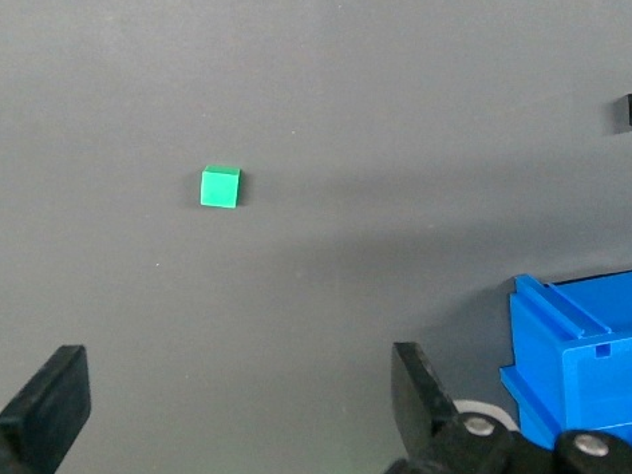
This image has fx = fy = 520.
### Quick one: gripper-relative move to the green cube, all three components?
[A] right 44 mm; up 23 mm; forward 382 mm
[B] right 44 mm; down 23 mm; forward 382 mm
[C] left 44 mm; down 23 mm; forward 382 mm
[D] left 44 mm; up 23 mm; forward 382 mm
[D] left 44 mm; up 23 mm; forward 382 mm

